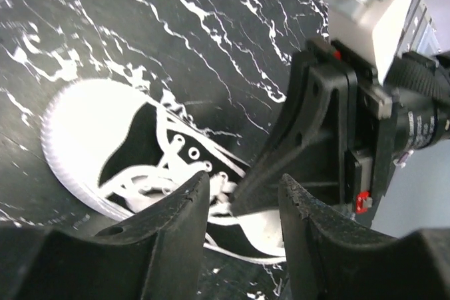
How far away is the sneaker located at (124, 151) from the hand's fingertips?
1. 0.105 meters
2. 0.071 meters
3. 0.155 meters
1.

